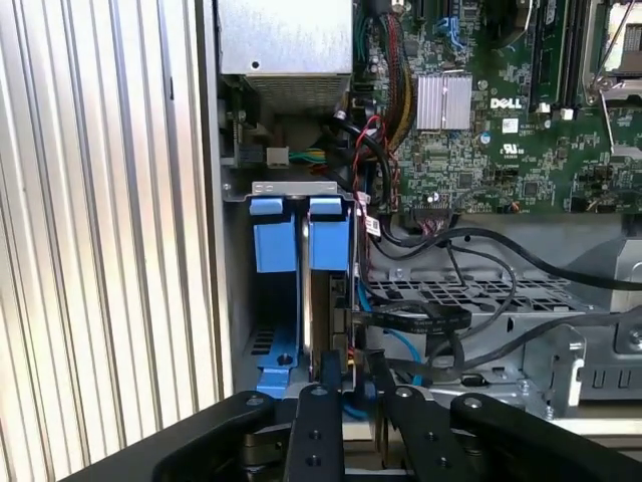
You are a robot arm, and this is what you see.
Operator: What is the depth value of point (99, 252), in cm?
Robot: 36.6 centimetres
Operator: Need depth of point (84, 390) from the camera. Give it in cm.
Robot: 38.7 centimetres
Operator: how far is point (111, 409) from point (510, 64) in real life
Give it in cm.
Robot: 48.4 centimetres
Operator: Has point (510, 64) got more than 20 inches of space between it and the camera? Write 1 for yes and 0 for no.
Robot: 0
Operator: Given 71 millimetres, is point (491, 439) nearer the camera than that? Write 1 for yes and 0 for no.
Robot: 0
